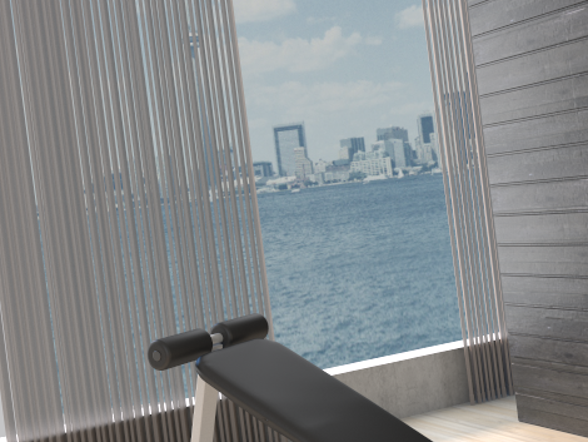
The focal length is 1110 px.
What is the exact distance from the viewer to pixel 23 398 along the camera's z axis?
434cm

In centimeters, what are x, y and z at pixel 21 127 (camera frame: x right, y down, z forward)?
(-103, -36, 437)

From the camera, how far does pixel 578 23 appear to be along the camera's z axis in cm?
397

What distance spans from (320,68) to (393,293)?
7236 millimetres

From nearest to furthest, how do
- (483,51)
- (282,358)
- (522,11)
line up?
(282,358) → (522,11) → (483,51)

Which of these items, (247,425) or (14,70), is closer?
(14,70)

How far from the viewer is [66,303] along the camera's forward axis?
14.5 ft

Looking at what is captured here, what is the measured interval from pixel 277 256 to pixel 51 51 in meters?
29.9

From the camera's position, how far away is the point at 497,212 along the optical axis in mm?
4616

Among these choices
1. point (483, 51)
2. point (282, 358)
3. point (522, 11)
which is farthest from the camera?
point (483, 51)

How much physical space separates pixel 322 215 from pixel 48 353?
29.8 metres

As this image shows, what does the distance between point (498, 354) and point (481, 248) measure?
1.68ft

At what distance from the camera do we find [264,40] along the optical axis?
3405 cm

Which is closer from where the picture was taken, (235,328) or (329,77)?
(235,328)

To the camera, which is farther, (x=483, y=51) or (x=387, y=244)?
(x=387, y=244)

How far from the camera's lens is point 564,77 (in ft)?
13.4

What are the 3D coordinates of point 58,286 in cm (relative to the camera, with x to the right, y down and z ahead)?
(-90, 25, 441)

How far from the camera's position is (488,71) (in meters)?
4.54

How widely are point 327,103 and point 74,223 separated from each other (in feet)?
97.6

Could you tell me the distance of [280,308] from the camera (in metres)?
34.3

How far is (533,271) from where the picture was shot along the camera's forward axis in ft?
14.5

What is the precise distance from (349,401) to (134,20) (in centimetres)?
216

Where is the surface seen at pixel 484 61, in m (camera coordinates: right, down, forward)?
(0.79, -0.66, 4.56)
